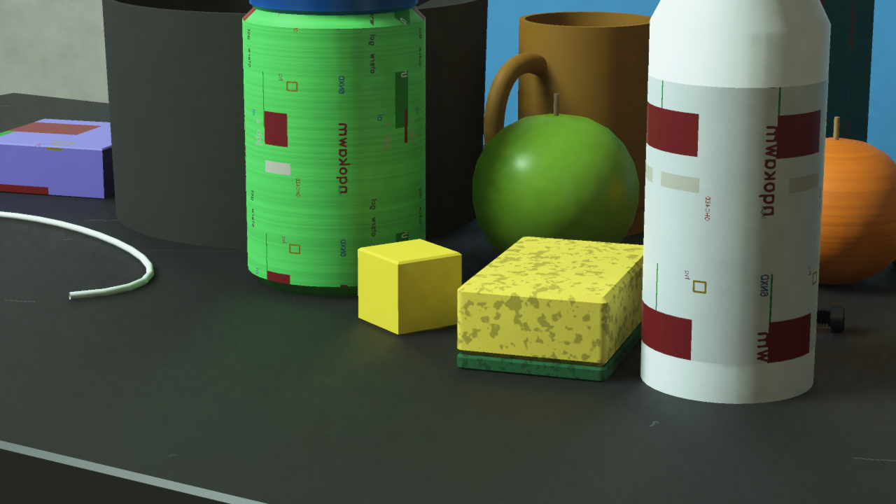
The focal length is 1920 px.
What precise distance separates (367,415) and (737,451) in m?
0.133

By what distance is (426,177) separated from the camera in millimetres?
952

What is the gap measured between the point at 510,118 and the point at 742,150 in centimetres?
82.3

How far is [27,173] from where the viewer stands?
105.6 centimetres

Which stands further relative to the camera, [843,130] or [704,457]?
[843,130]

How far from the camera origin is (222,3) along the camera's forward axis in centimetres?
108.4

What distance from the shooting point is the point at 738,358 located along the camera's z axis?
2.284 feet

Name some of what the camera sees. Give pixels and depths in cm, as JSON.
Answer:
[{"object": "block", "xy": [409, 286], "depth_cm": 78.3}, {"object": "sponge", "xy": [552, 309], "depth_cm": 72.3}]

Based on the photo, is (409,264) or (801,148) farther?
(409,264)

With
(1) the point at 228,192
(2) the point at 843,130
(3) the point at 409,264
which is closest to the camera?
(3) the point at 409,264

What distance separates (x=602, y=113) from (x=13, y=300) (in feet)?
0.983

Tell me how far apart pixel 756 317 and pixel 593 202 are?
17.8 cm

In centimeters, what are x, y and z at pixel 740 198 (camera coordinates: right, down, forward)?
(10.4, -1.9, 68.2)

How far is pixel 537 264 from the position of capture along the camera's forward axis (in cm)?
76.6

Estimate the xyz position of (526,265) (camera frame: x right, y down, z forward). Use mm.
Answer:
(31, 5, 765)

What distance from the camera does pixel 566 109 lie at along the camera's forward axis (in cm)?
94.5

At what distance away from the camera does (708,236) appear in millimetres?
688

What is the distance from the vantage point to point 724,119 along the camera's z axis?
67.7cm
